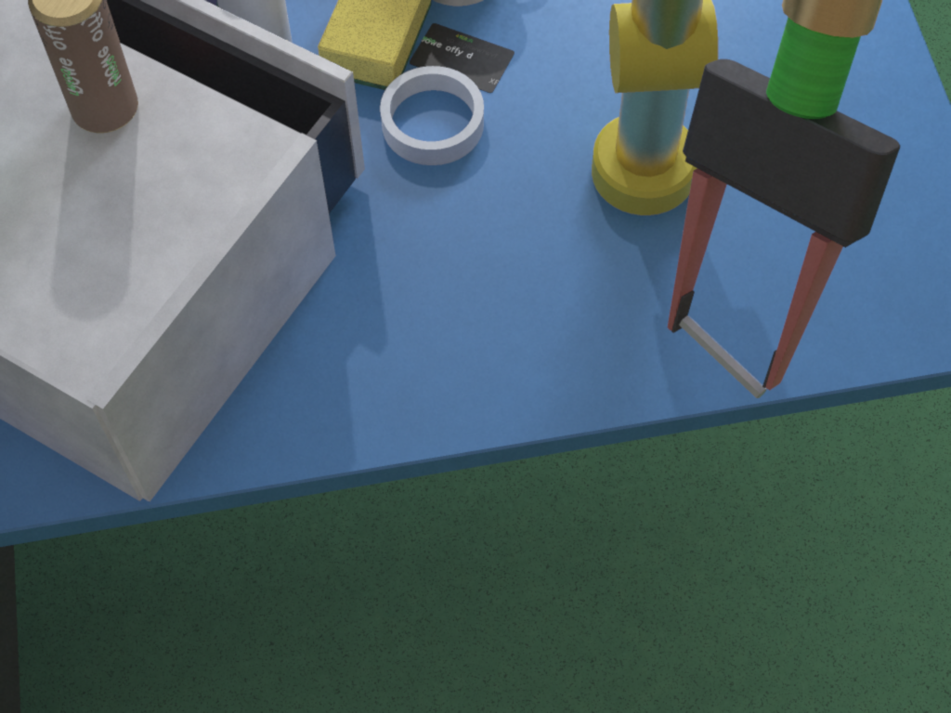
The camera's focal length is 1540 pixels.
How far into the scene is the can at (86,61), counting from the camera (cm)? Round it. Don't use digits. one hundred twelve centimetres
In terms of distance to the camera, which is greater: the card at (463,56) or pixel (136,310)? the card at (463,56)
How far does pixel (652,214) lie from the point of view of this shot (cm)? Round it. Don't use digits. one hundred thirty-six centimetres
